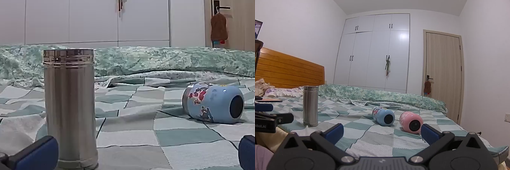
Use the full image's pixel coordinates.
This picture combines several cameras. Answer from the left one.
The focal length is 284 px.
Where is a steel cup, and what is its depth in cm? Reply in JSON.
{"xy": [70, 108], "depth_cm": 30.1}
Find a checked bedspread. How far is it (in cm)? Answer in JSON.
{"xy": [169, 156], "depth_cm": 34.7}
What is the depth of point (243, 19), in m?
2.278
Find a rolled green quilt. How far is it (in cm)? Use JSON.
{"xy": [150, 59], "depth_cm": 116.5}
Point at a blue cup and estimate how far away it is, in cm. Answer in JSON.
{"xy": [213, 103], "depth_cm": 51.7}
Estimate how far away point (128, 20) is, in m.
2.285
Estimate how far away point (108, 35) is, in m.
2.291
